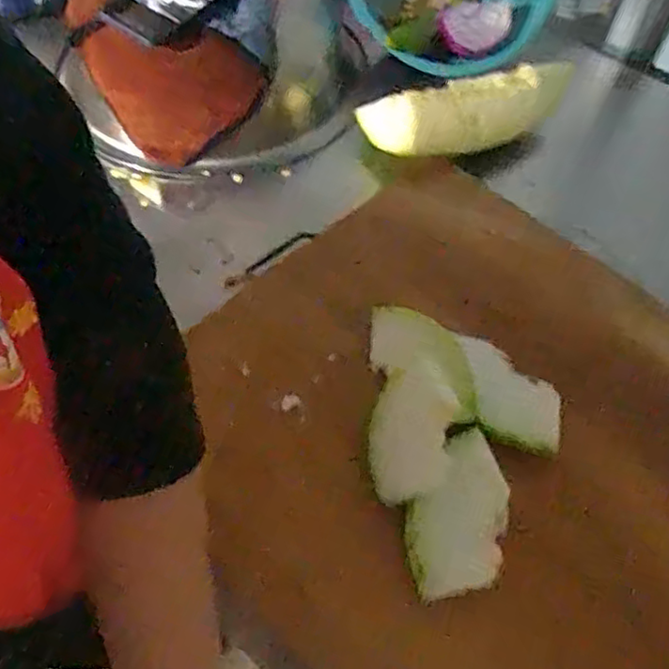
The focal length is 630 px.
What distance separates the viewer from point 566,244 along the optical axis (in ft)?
1.981

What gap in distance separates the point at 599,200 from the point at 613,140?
89 millimetres

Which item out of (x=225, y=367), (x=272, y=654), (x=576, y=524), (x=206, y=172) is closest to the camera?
(x=272, y=654)

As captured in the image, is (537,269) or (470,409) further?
(537,269)

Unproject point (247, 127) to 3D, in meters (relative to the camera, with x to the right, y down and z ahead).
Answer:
(-0.092, -0.220, 0.670)

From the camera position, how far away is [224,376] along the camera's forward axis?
1.713 ft

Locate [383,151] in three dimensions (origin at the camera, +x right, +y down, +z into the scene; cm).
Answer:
(5.3, -19.8, 68.4)

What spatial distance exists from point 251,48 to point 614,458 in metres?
0.514

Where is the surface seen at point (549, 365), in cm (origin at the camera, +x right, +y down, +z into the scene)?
(18.6, 2.7, 54.8)

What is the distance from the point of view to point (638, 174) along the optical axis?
896 mm

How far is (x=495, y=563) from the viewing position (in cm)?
44.4

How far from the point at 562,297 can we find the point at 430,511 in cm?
24.5

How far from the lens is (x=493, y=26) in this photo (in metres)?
0.750

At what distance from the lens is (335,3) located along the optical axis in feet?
2.421

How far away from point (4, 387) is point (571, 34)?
1.000 meters

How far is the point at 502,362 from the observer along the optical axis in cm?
52.0

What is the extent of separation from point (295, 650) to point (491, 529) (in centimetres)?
15.7

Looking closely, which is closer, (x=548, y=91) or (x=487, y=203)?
(x=487, y=203)

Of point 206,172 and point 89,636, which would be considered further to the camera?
point 206,172

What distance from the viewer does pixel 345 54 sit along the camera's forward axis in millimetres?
758

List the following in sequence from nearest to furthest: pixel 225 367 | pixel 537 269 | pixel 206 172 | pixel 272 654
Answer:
pixel 272 654 < pixel 225 367 < pixel 537 269 < pixel 206 172

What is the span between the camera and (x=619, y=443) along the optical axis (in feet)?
1.670

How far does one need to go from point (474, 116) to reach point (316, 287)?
0.843ft
